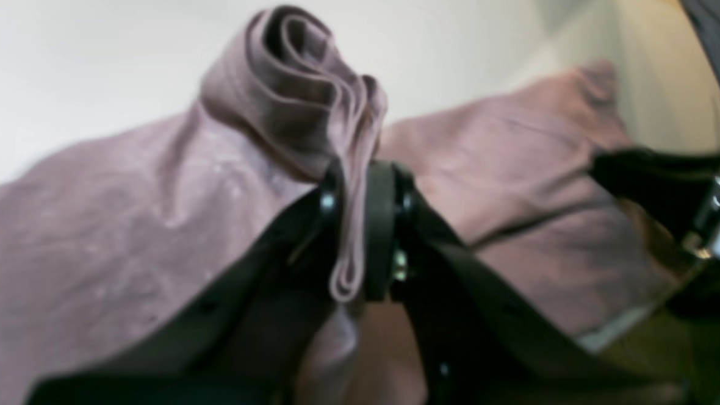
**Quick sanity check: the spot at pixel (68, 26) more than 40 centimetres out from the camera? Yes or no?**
no

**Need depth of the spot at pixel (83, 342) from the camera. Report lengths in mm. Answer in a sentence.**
The range from the camera to the spot at pixel (83, 342) is 137 millimetres.

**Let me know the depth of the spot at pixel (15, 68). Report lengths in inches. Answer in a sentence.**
The spot at pixel (15, 68) lies at roughly 6.5 inches from the camera.

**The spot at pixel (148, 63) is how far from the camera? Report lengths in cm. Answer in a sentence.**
Seen from the camera, the spot at pixel (148, 63) lies at a depth of 18.8 centimetres.

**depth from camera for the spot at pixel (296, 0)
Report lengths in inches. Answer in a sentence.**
The range from the camera to the spot at pixel (296, 0) is 9.6 inches.

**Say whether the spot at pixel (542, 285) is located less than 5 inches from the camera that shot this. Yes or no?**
no

